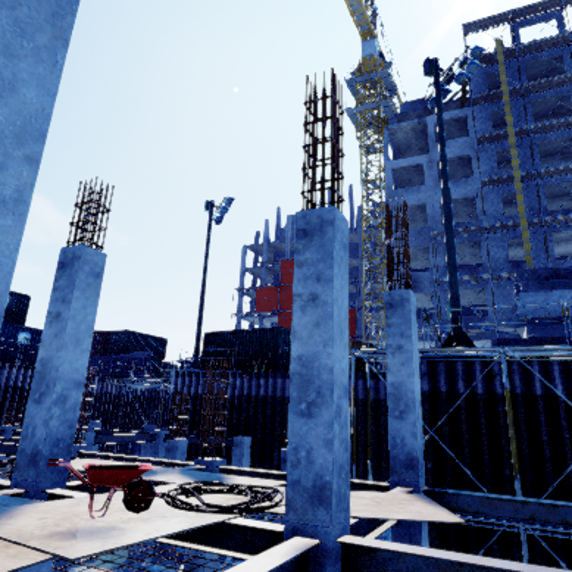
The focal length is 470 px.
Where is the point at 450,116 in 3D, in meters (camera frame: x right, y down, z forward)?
(15.02, -15.52, 41.69)

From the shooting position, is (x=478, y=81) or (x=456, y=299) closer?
(x=456, y=299)

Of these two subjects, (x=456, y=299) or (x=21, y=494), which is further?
(x=456, y=299)

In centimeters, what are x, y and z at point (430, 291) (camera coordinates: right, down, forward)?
(1184, 32, 3896)

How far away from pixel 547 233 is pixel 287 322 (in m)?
39.5

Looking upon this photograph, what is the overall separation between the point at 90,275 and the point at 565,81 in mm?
42198

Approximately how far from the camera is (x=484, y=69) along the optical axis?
41.3 meters

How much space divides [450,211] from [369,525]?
11498 mm

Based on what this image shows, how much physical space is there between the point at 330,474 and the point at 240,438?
59.5 ft

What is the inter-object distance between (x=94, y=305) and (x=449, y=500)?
7991 millimetres

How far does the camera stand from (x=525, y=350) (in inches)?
507

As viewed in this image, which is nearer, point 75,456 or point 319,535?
point 319,535

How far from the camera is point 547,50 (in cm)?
3896

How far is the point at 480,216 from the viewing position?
1518 inches

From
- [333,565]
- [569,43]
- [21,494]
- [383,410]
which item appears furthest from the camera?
[569,43]

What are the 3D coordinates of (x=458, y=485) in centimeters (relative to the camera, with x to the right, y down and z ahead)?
(480, 550, 1375)

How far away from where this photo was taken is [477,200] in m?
39.0

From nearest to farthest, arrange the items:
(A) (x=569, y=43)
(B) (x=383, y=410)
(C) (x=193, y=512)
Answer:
(C) (x=193, y=512), (B) (x=383, y=410), (A) (x=569, y=43)

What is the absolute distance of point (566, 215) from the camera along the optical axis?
3574cm

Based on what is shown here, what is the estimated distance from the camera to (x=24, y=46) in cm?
234

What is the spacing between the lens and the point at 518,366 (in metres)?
13.6

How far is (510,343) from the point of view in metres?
15.1

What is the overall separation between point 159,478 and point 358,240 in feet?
204
